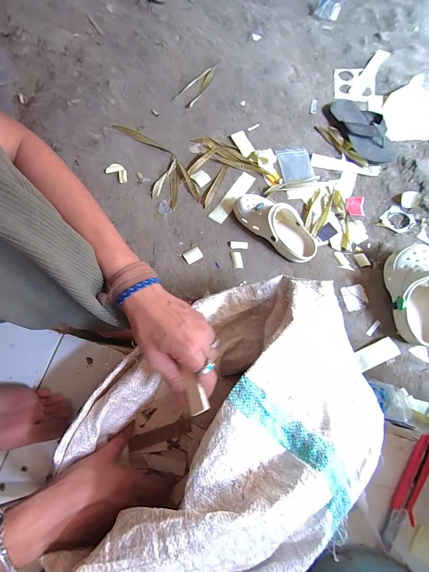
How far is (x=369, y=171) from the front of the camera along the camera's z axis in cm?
73.2

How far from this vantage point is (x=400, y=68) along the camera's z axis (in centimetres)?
81.8

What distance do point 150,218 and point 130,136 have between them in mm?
295

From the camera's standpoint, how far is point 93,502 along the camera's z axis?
0.885 ft

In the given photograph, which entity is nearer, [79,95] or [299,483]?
[299,483]

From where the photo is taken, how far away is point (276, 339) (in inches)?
11.85

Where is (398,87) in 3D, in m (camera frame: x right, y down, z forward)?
(0.593, -0.639, 0.803)

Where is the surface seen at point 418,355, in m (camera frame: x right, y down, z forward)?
(0.444, 0.151, 0.544)

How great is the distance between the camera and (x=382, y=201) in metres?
0.714

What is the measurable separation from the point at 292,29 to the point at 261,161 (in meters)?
0.591

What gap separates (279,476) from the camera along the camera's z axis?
25.7 cm

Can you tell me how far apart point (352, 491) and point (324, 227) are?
0.576 m

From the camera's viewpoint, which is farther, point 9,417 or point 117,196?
point 117,196

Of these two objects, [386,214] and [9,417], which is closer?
[9,417]

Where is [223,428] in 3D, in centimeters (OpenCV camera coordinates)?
(0.9, 15.2, 26.6)

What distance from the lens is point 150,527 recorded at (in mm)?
225

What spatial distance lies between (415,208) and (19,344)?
0.972 m

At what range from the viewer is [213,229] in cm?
67.0

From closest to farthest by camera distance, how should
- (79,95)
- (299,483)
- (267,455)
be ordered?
(299,483) < (267,455) < (79,95)

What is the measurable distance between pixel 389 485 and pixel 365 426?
14.8cm

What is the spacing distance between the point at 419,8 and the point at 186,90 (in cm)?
91.3

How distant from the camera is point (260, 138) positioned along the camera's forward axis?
0.772 meters

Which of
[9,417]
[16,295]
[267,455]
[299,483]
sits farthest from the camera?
[9,417]
